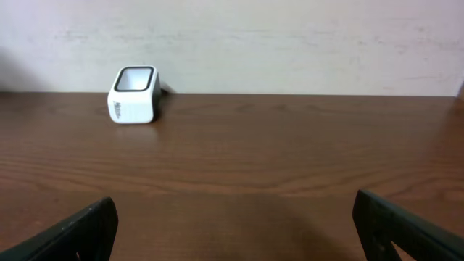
[request] How far do the fingertips need to slide left or right to match up with the scanner?
[reply] 18.7 cm left.
[request] Project the fingertip-to-scanner vector onto the approach axis: how long is it?
[reply] 36.8 cm.
